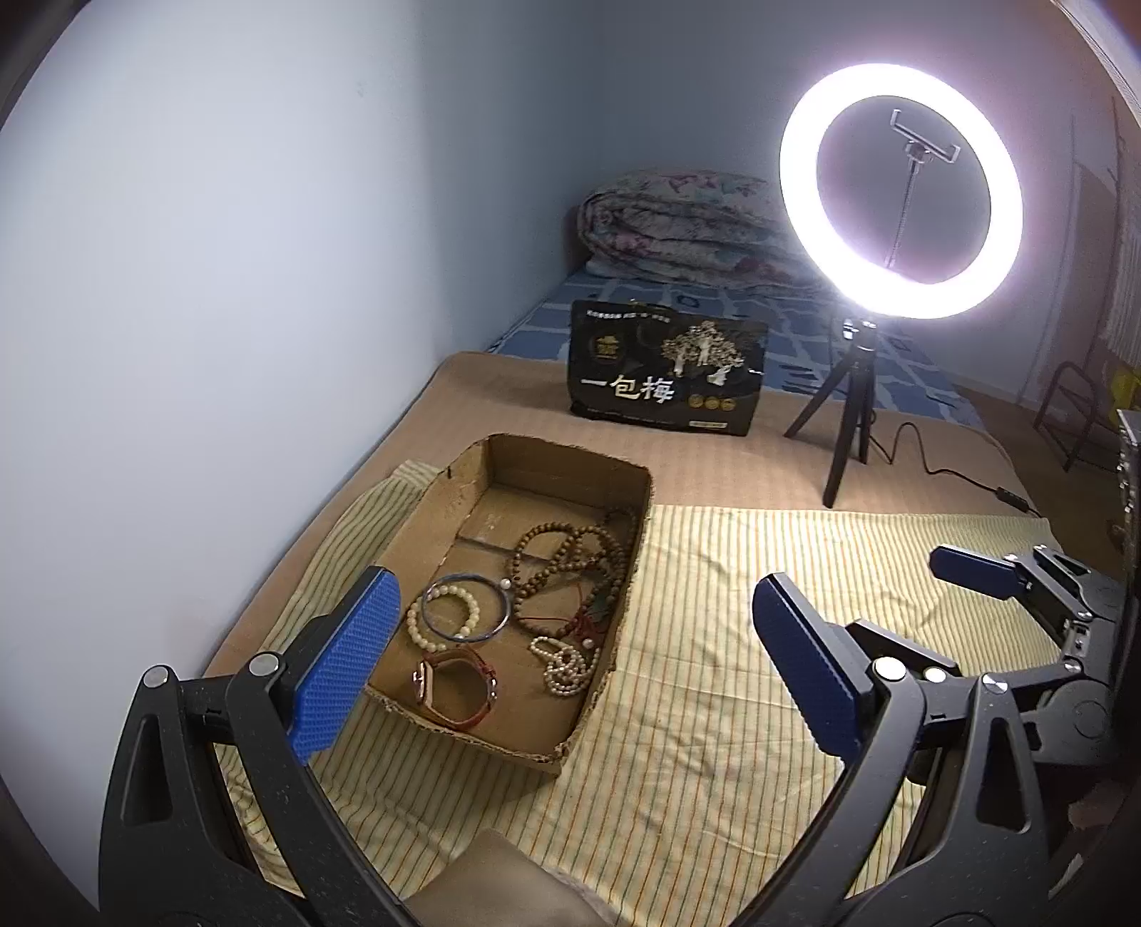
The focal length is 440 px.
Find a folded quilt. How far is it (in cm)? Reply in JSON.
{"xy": [685, 229], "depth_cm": 102.6}
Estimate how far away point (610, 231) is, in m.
1.06
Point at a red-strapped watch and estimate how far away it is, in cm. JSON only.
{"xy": [457, 689], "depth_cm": 26.8}
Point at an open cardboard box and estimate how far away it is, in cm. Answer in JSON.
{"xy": [571, 468], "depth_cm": 40.3}
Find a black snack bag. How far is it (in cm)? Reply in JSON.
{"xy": [667, 379], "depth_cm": 51.1}
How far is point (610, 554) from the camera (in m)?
0.36
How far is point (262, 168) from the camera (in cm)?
25.8
